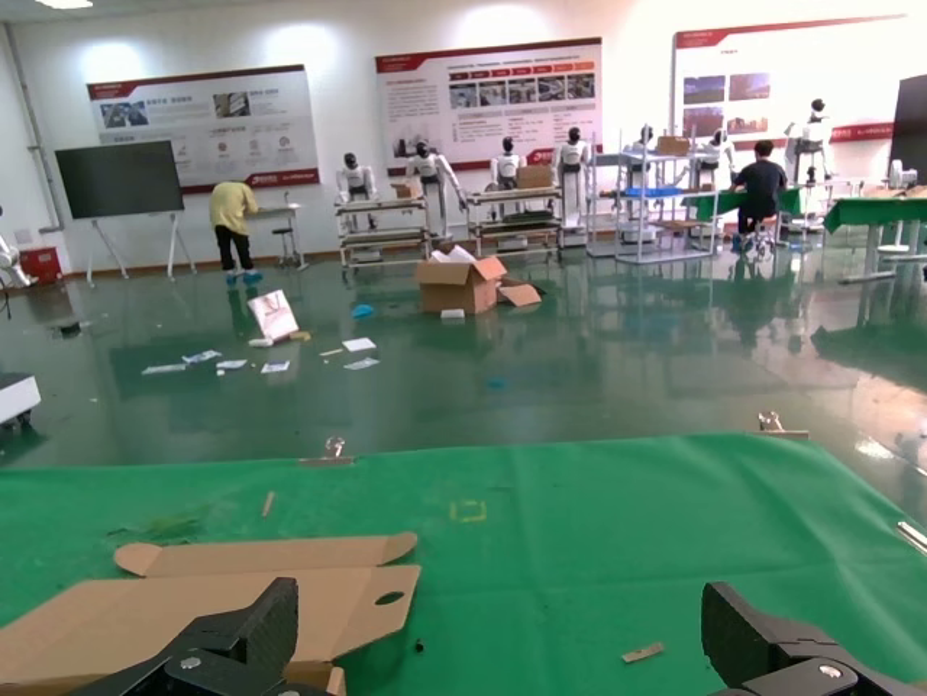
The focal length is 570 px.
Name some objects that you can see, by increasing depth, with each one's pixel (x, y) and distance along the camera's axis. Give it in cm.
1. open brown cardboard box: [348, 601]; 47.3 cm
2. white paper bag: [273, 312]; 409.3 cm
3. open brown cardboard box: [470, 287]; 439.4 cm
4. white humanoid robot: [813, 138]; 585.1 cm
5. white humanoid robot: [719, 148]; 602.7 cm
6. red box: [44, 264]; 627.2 cm
7. white humanoid robot: [571, 158]; 633.4 cm
8. white wall poster: [462, 103]; 635.5 cm
9. white wall poster: [254, 126]; 636.7 cm
10. white humanoid robot: [504, 167]; 644.8 cm
11. white humanoid robot: [355, 181]; 660.1 cm
12. white humanoid robot: [433, 171]; 665.8 cm

